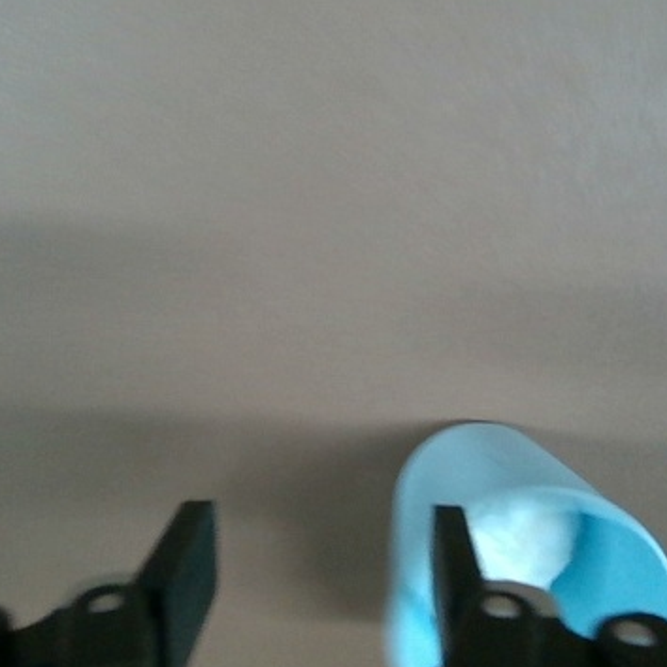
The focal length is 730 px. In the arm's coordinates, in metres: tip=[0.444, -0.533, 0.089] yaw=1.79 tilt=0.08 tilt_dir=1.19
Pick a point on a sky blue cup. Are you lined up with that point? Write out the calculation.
Sky blue cup: pixel (543, 528)
Going straight down, the gripper lands at: (320, 435)
Gap right in the picture ≈ 0.074 m
Gap up in the picture ≈ -0.029 m
Picture right, in the arm's axes = (cos(yaw), sin(yaw)) = (cos(1.79), sin(1.79)) = (-0.217, 0.976)
Picture up, in the arm's axes = (-sin(yaw), cos(yaw)) = (-0.976, -0.217)
Move = gap right × picture right + gap up × picture up = 0.074 × (-0.217, 0.976) + (-0.029) × (-0.976, -0.217) = (0.012, 0.079) m
New position = tip + move = (0.444, -0.533) + (0.012, 0.079) = (0.456, -0.454) m
Length of the move = √(0.012² + 0.079²) = 0.080 m
Lined up (within 0.02 m)? 0.080 ≥ 0.02, so no
